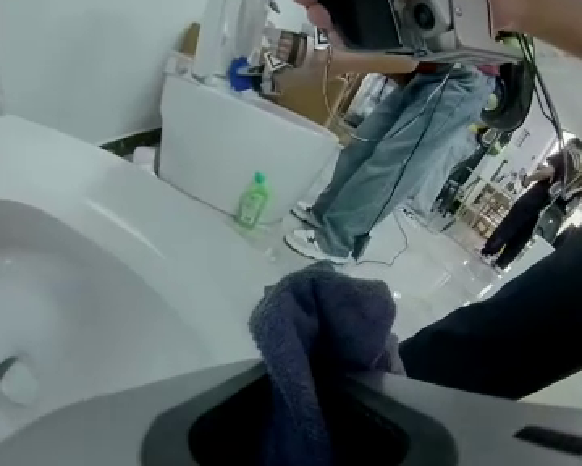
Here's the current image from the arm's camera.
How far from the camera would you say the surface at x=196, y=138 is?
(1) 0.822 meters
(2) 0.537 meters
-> 1
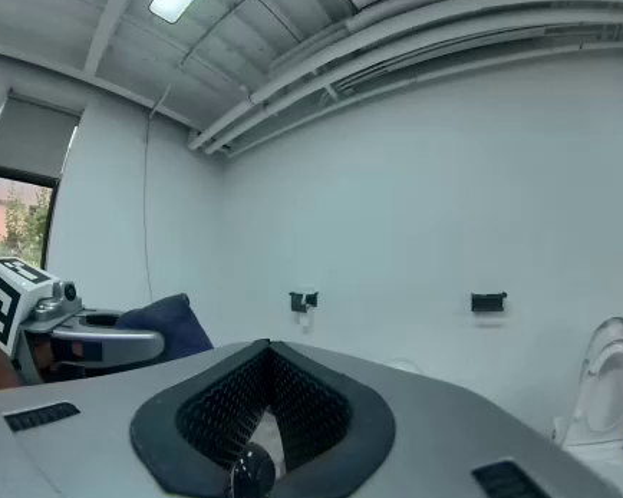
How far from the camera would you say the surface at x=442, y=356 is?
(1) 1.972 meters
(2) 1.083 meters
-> 2
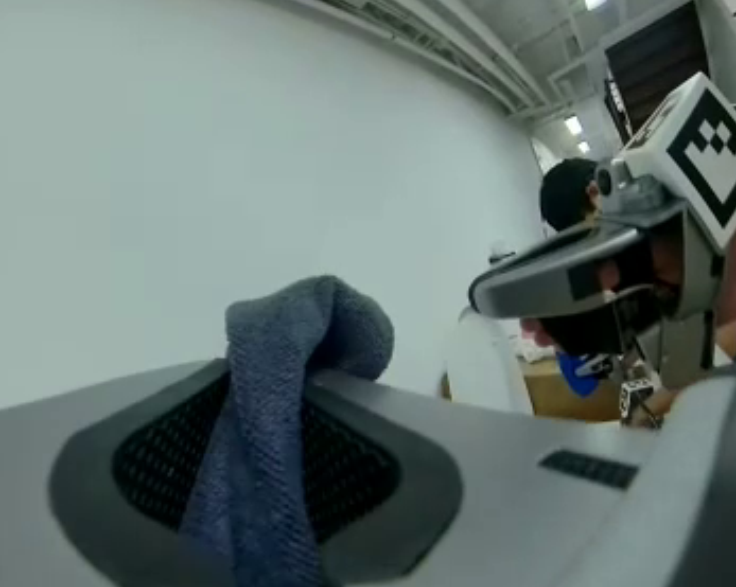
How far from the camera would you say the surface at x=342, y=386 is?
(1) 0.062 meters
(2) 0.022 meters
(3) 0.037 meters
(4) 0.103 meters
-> 4
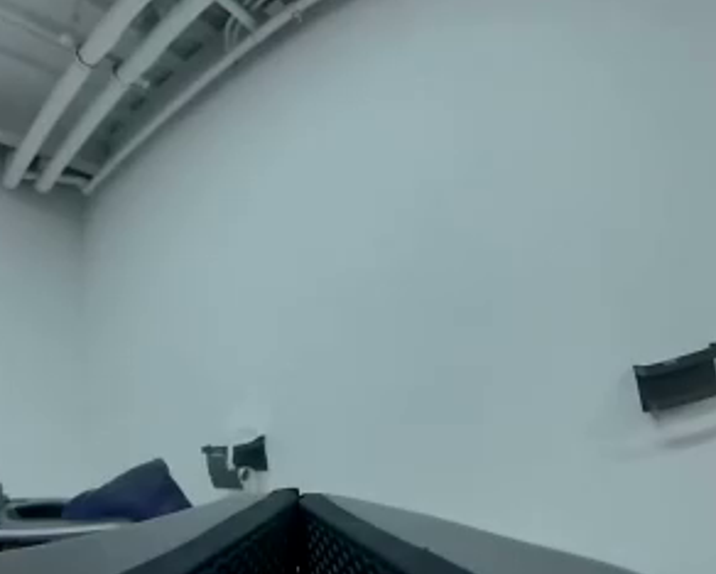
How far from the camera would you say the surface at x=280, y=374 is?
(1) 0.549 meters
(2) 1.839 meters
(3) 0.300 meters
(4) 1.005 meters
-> 4
